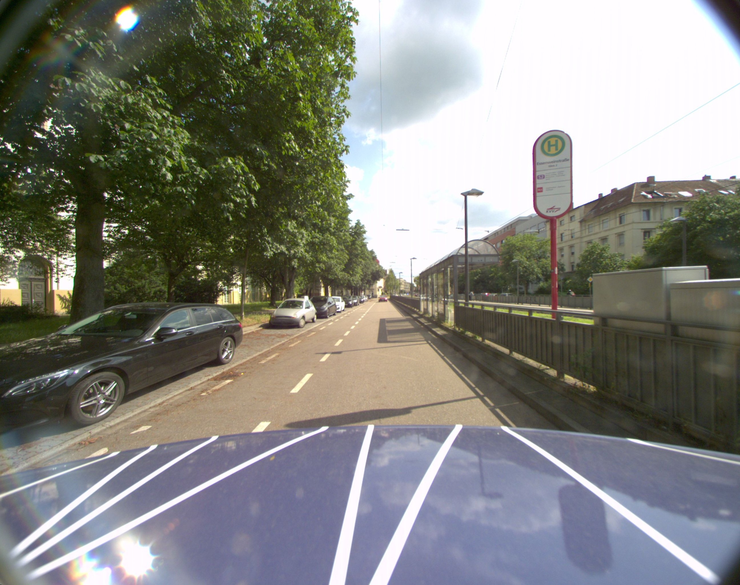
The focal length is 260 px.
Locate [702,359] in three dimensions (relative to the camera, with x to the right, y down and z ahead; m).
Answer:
(2.61, 0.50, 2.05)

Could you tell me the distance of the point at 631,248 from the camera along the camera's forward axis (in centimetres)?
4118

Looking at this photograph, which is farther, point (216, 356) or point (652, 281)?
point (652, 281)

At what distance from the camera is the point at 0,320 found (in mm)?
13786

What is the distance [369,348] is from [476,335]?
3.16 metres

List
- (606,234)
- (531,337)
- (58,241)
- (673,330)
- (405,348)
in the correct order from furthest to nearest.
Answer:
(606,234)
(58,241)
(405,348)
(531,337)
(673,330)

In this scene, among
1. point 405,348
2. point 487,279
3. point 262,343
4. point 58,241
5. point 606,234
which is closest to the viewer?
point 405,348

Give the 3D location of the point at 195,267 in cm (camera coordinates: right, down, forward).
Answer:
(-1157, -181, 1704)

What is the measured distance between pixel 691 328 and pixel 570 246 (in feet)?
216

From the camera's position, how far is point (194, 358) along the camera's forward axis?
5066mm

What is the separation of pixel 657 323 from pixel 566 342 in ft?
3.98

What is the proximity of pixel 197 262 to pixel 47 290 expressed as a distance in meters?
14.8

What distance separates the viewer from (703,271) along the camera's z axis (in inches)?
815

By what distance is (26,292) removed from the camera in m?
19.6

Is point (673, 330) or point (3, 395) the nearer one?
point (673, 330)

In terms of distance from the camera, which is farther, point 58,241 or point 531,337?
point 58,241

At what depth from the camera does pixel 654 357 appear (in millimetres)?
2340

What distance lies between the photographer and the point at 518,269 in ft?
140

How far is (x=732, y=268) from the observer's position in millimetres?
18975

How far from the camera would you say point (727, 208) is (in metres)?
19.5

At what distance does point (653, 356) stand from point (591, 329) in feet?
2.66

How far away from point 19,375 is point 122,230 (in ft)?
36.4

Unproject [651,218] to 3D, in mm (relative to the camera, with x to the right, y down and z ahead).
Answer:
(44148, -12113, 40957)
